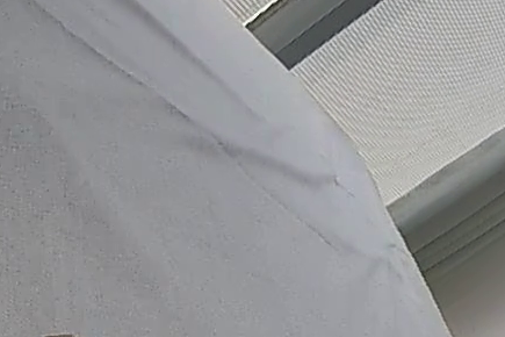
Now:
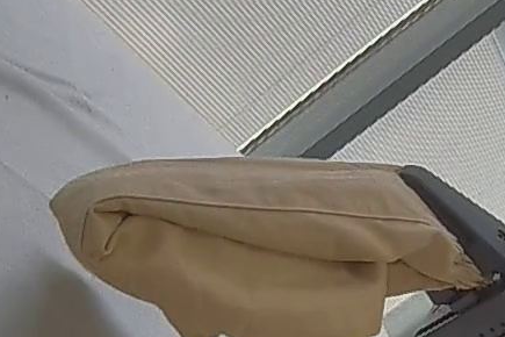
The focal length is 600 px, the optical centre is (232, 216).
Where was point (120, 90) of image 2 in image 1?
out of view
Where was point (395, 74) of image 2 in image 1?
out of view
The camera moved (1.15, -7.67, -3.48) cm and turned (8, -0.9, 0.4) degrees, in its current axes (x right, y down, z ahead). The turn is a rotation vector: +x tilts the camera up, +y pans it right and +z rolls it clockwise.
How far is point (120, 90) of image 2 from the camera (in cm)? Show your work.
Same point in image 1: out of view, so can't triangulate
Depth ≈ 85.5 cm
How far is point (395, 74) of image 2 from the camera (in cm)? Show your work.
Same point in image 1: out of view, so can't triangulate
Depth ≈ 137.1 cm
